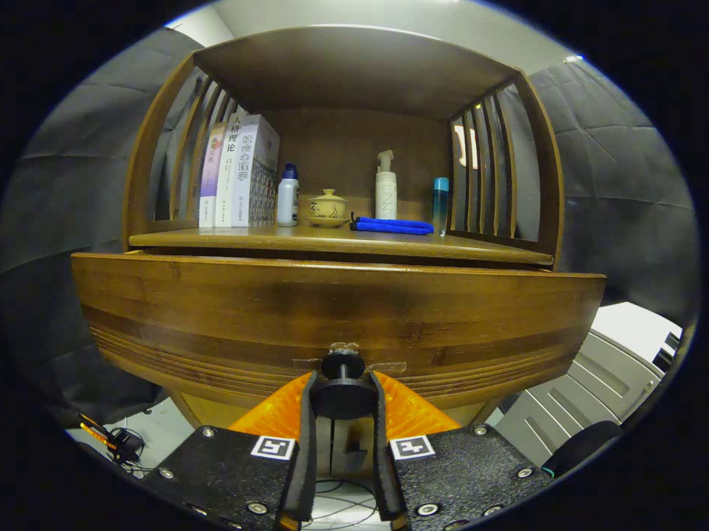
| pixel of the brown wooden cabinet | (337, 147) |
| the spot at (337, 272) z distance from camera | 6 in |
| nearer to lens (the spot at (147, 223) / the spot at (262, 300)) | the spot at (262, 300) |
